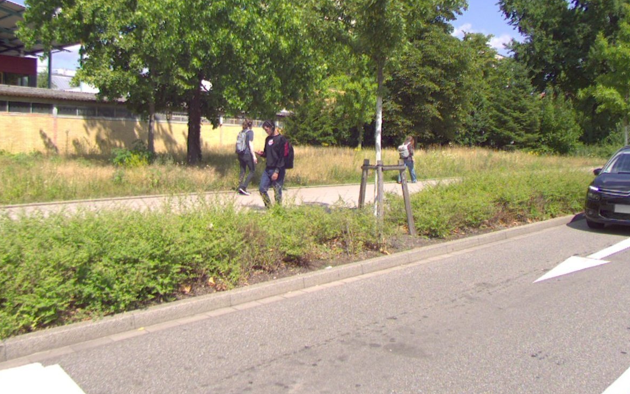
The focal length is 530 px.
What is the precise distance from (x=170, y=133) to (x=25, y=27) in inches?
420

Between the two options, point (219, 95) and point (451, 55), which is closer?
point (219, 95)

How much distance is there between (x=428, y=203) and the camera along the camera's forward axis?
893 centimetres

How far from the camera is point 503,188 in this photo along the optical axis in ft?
35.9

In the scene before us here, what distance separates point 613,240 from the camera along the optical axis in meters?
9.28

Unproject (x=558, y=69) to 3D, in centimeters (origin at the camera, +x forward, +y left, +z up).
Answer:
(5089, -2235, 1139)

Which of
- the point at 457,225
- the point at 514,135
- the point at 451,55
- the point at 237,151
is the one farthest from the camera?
the point at 514,135

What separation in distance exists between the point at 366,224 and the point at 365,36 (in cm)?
256

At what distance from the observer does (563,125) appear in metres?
39.2

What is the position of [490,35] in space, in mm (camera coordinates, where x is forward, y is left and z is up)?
(47895, -15416, 13771)

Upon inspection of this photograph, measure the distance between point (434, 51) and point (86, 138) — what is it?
18.3 metres

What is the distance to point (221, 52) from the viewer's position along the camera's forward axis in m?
15.2

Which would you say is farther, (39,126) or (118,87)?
(39,126)

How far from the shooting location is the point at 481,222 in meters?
9.84

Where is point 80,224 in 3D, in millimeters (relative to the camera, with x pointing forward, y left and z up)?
(5024, 2286, -266)

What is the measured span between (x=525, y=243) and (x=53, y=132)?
20963 millimetres

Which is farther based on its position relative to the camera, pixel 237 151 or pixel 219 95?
pixel 219 95

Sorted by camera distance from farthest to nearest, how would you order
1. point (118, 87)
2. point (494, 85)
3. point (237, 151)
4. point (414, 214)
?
point (494, 85) > point (118, 87) > point (237, 151) > point (414, 214)

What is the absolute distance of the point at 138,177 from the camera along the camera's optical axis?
12.7 metres

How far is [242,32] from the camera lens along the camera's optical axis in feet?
44.0

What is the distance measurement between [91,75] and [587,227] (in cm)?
1169

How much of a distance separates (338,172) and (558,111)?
28.5 metres

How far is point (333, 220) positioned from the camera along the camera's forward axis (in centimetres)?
751
